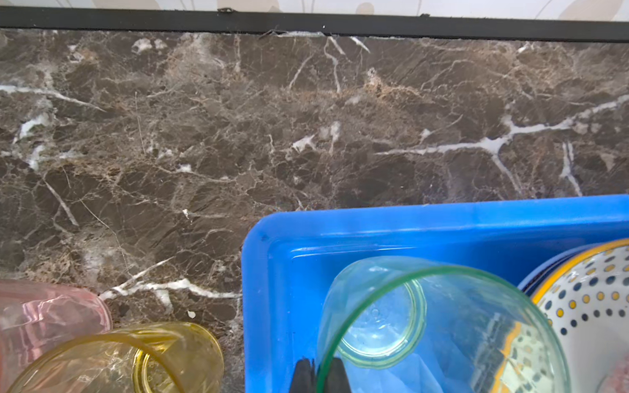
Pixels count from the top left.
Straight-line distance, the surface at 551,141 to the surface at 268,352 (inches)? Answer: 11.1 inches
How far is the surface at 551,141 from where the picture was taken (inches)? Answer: 9.8 inches
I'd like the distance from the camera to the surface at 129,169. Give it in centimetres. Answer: 22.9 centimetres
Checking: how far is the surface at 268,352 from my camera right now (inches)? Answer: 4.6 inches
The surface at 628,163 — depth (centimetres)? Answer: 24.7 centimetres
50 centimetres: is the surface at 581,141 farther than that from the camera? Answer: no
